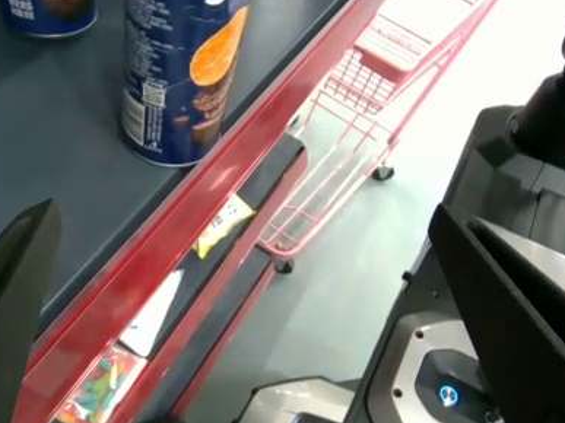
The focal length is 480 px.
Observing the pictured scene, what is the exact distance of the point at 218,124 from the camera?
30.3cm

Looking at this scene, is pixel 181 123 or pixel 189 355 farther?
pixel 189 355

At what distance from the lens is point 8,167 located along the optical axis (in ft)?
0.880

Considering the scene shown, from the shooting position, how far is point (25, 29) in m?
0.320

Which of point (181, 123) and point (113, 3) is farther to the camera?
point (113, 3)

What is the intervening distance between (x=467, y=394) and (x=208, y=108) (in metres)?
0.321

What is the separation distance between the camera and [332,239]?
1.504m

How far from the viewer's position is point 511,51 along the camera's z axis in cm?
237.8

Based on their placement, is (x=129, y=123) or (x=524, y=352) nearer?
(x=524, y=352)

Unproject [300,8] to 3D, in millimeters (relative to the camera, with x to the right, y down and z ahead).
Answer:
(13, -176, 432)

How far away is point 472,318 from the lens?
0.115 metres

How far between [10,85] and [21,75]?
12mm

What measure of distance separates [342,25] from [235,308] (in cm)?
82.8

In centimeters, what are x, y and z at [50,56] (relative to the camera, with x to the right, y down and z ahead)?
(-16.5, -11.1, 32.6)

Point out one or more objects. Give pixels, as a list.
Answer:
- red wire cart [367, 115]

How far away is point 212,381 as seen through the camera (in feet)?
3.742

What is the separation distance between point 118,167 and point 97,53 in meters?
0.106

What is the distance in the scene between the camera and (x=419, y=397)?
0.396m
